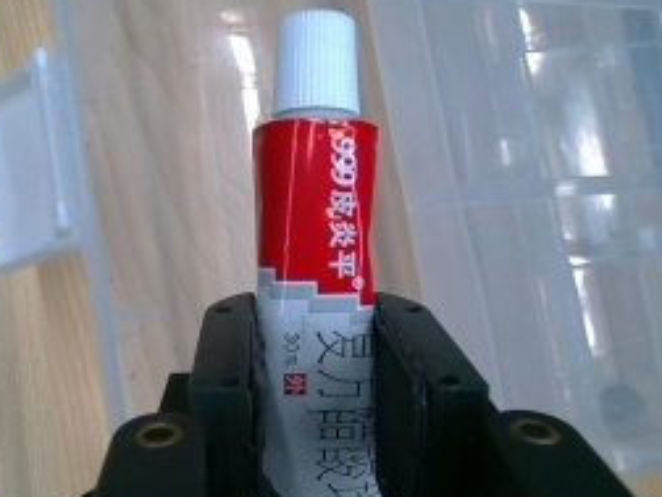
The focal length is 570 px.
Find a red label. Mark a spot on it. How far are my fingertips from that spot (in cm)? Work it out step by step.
Where the fingertips would meet: at (311, 343), depth: about 11.2 cm
Red label: at (316, 153), depth: about 9.3 cm
Forward = object depth - fingertip depth = 9.3 - 11.2 = -1.9 cm
Right of the fingertips: about -0.1 cm
Down from the fingertips: about -3.2 cm
Total distance = sqrt(forward^2 + right^2 + down^2) = sqrt((-1.9)^2 + (-0.1)^2 + (-3.2)^2) = 3.7 cm
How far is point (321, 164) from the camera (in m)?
0.093
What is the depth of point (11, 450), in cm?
25.8
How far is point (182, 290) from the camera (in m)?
0.291
